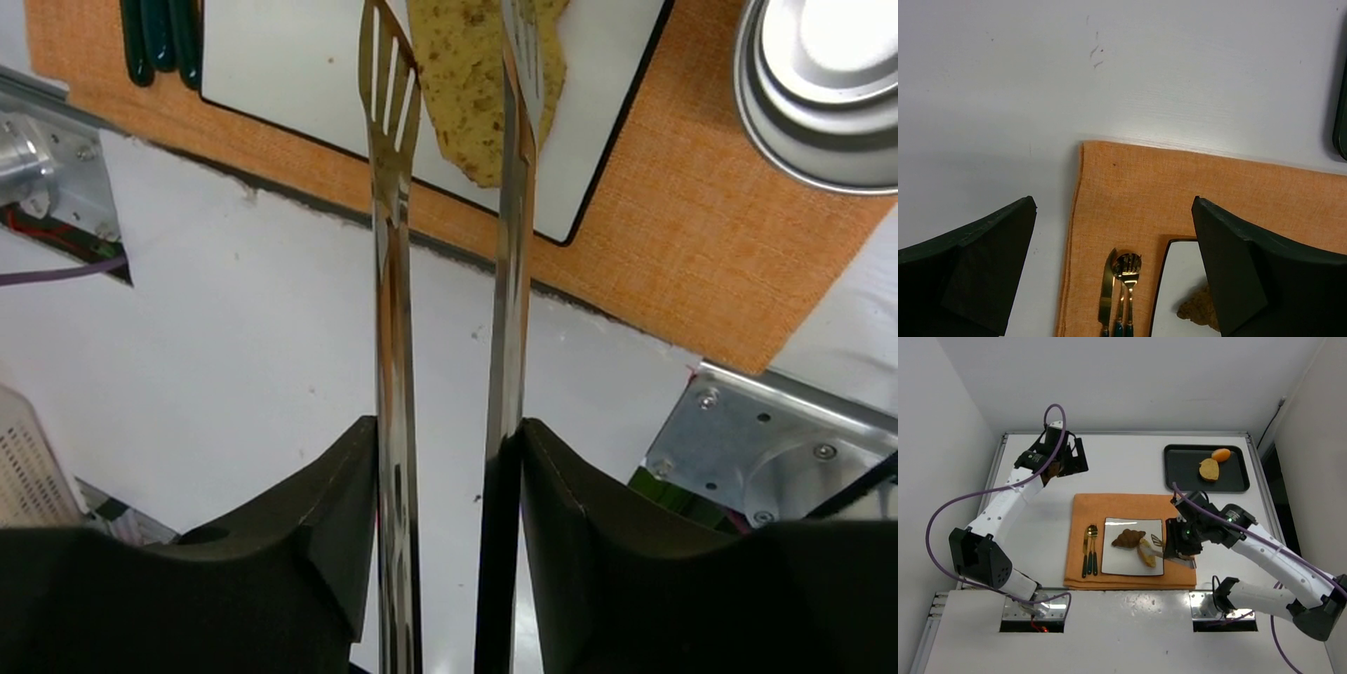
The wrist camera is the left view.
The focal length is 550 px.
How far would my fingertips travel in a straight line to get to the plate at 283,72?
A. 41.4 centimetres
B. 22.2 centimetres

B.

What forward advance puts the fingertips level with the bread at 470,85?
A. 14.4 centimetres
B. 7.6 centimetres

A.

